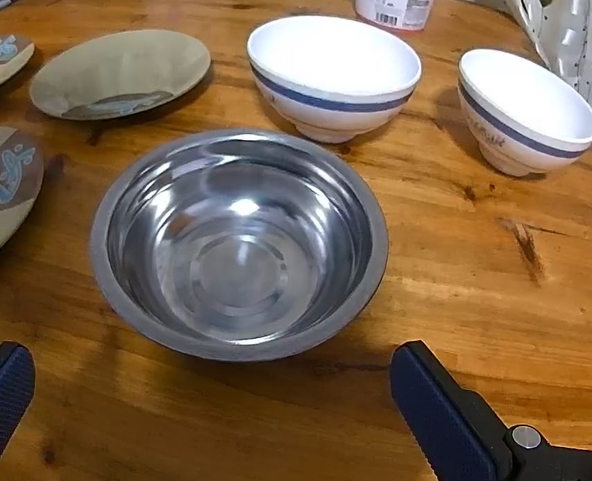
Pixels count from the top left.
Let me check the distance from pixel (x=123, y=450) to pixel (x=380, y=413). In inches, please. 4.3 inches
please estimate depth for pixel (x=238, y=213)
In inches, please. 9.0 inches
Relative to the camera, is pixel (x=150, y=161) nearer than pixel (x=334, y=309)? No
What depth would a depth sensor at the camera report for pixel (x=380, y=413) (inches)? 6.8 inches
